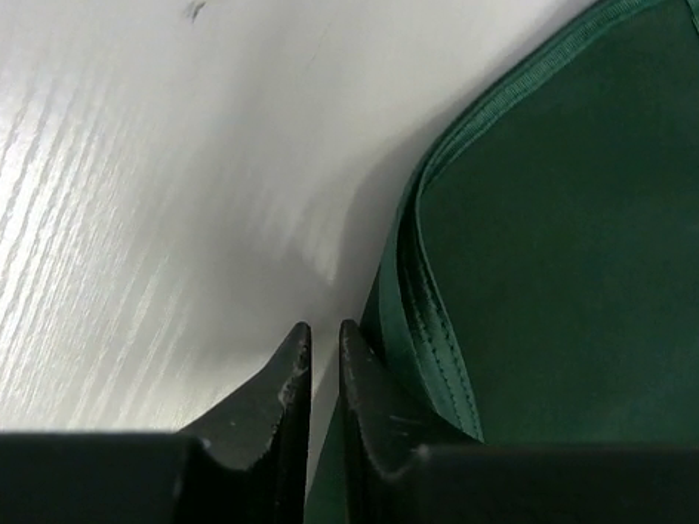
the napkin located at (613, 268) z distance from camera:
0.18m.
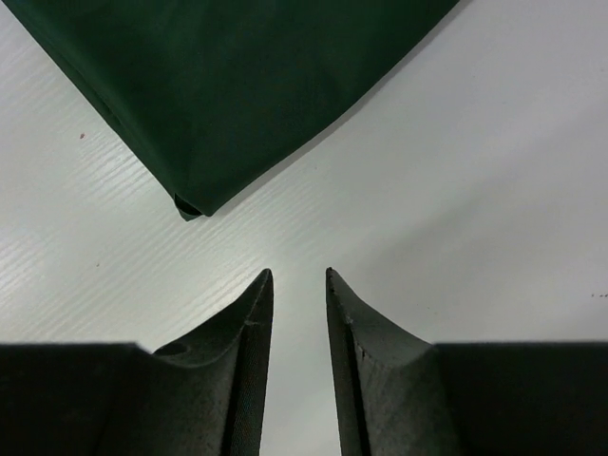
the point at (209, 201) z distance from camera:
0.23m.
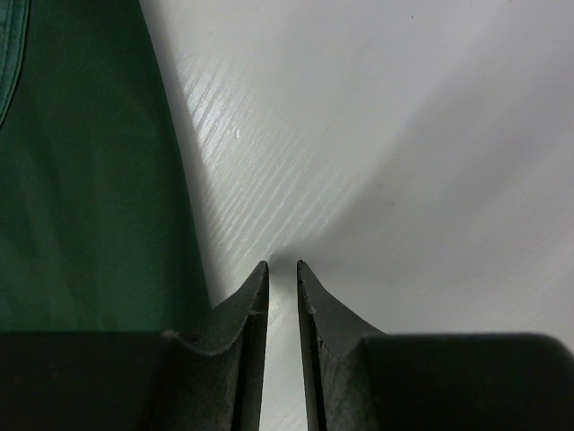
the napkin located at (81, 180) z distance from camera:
0.15m.
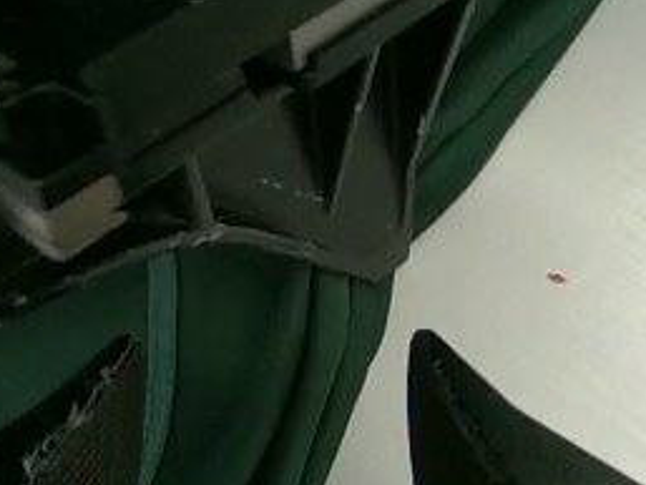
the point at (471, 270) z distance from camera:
0.23m.
